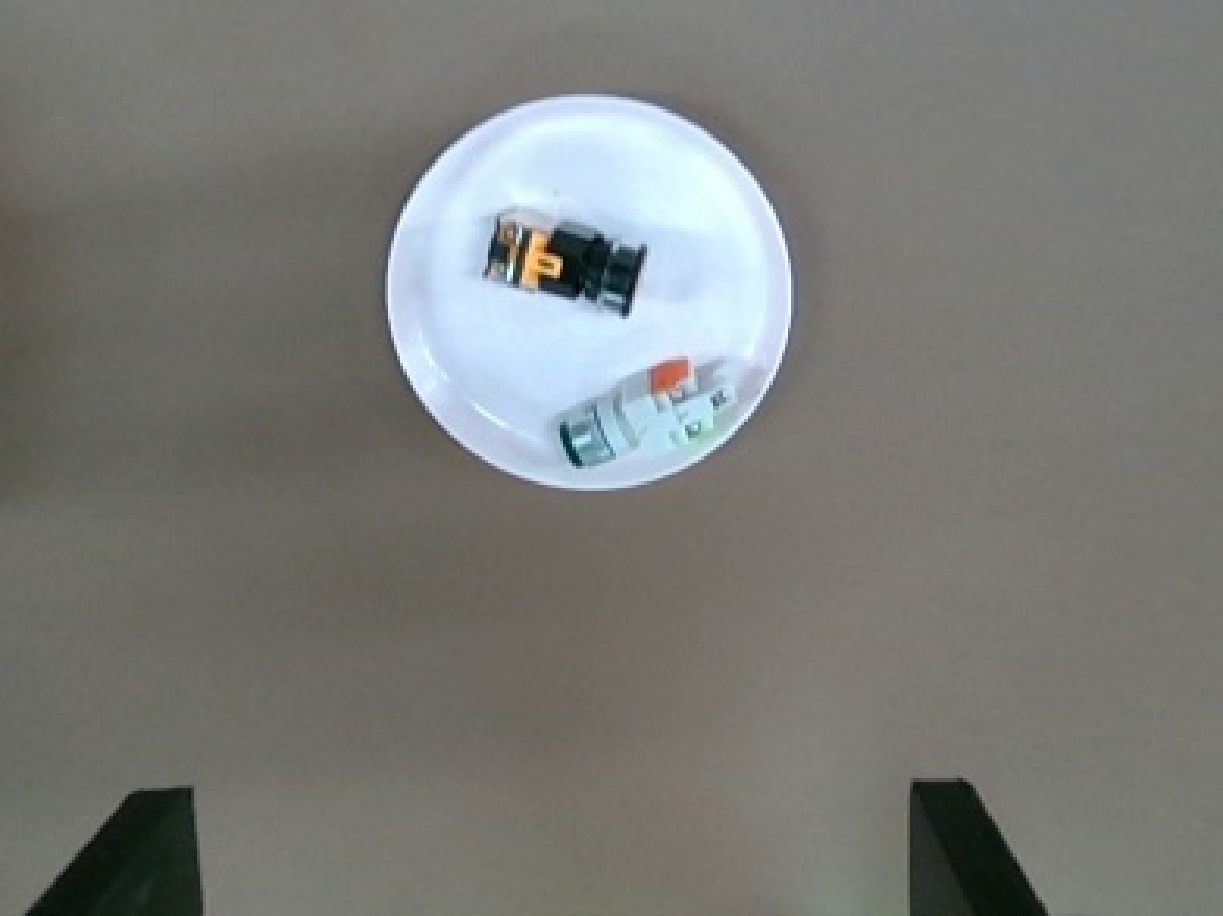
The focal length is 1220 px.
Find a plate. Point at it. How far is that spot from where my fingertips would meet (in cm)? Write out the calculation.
Where the fingertips would meet: pixel (552, 808), depth ≈ 16.4 cm
Plate: pixel (470, 351), depth ≈ 57.2 cm
Ahead = object depth − fingertip depth = 57.2 − 16.4 = 40.8 cm
Right of the fingertips ≈ -6.5 cm
Down from the fingertips ≈ -6.7 cm
Straight-line distance = √(ahead² + right² + down²) = √(40.8² + (-6.5)² + (-6.7)²) = 41.9 cm
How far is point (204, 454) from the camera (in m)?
0.597
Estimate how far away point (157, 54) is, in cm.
53.6
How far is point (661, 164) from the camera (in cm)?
54.3
